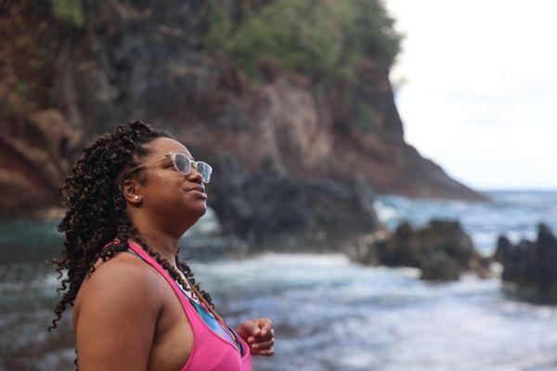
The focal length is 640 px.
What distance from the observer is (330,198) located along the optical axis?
1773 cm

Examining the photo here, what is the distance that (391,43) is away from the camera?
31875 mm

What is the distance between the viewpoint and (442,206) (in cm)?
3291

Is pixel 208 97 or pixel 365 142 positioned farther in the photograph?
pixel 365 142

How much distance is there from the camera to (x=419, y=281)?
11984 mm

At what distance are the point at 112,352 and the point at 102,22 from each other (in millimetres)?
16401

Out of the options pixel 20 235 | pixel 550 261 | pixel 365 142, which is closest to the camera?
pixel 550 261

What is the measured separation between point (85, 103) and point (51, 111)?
873 millimetres

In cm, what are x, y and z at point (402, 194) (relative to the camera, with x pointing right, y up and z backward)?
(652, -46, -3369)

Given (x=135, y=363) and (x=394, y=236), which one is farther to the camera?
(x=394, y=236)

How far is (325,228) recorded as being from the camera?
16484 mm

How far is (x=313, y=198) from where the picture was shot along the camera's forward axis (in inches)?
690

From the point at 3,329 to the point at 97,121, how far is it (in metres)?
9.84

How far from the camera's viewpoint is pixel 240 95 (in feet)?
73.8

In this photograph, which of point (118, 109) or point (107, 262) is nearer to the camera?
point (107, 262)

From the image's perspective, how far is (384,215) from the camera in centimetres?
2775

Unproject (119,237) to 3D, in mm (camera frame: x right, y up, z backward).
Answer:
(-392, -129, -1575)

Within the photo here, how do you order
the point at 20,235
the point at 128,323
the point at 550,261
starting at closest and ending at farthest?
the point at 128,323, the point at 550,261, the point at 20,235

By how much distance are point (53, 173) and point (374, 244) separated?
7.93 m

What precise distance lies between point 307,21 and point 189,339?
972 inches

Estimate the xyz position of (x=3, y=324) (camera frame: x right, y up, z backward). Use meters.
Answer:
(-3.14, -1.58, -7.30)

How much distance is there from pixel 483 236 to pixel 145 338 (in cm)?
2250

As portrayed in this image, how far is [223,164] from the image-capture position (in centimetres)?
1571
